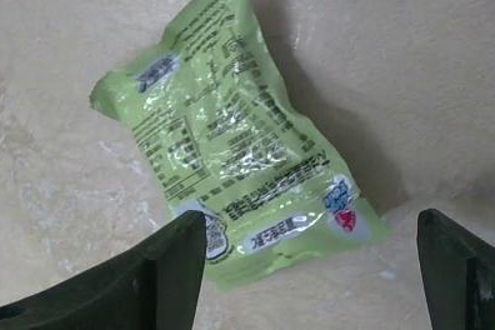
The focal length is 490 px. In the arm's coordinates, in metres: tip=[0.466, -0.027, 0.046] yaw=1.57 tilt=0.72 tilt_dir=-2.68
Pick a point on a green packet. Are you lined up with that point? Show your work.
Green packet: pixel (201, 100)
Where the gripper would land, going straight down: (327, 203)
Gap right in the image ≈ -0.052 m
Gap up in the image ≈ 0.031 m
Image right, in the arm's axes = (cos(yaw), sin(yaw)) = (cos(1.57), sin(1.57)) = (0.001, 1.000)
Image up, in the arm's axes = (-sin(yaw), cos(yaw)) = (-1.000, 0.001)
Move = gap right × image right + gap up × image up = -0.052 × (0.001, 1.000) + 0.031 × (-1.000, 0.001) = (-0.031, -0.052) m
New position = tip + move = (0.466, -0.027) + (-0.031, -0.052) = (0.435, -0.079) m
Length of the move = √((-0.031)² + (-0.052)²) = 0.061 m
Lined up (within 0.02 m)? 0.061 ≥ 0.02, so no
